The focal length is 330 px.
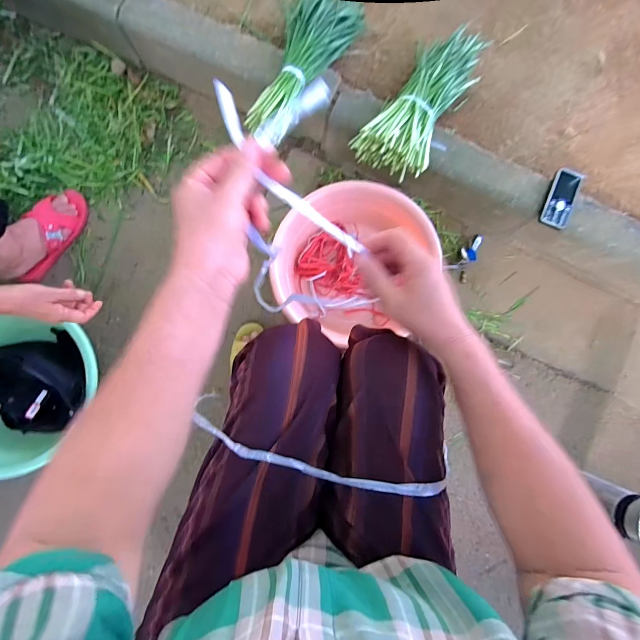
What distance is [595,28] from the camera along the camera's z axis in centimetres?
88.0

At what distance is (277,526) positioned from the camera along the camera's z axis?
1.133ft

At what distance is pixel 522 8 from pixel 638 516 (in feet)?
3.815

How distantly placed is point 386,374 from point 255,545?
21.6cm

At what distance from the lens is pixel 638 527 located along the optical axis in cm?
59.3

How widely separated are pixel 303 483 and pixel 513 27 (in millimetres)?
1137

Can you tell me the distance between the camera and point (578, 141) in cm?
81.8

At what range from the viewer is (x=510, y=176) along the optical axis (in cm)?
74.0

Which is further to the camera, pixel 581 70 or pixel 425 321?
pixel 581 70

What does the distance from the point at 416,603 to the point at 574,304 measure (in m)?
0.852

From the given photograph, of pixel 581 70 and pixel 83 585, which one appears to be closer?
pixel 83 585

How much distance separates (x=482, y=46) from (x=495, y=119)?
15.8cm

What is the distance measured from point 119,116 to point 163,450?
2.997ft

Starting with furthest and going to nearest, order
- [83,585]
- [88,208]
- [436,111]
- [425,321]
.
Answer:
[88,208] → [436,111] → [425,321] → [83,585]

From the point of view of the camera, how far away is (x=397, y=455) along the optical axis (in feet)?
1.102

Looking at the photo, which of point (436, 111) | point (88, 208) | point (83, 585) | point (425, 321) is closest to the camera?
point (83, 585)

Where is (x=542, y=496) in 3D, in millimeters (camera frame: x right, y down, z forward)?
(181, 144, 273)

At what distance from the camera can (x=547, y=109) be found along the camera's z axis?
813 millimetres

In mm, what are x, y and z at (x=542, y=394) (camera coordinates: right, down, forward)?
(558, 186, 839)

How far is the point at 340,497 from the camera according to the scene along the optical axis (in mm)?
361

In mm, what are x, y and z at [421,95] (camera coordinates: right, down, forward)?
(204, -449, 670)

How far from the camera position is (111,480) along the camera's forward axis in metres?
0.232
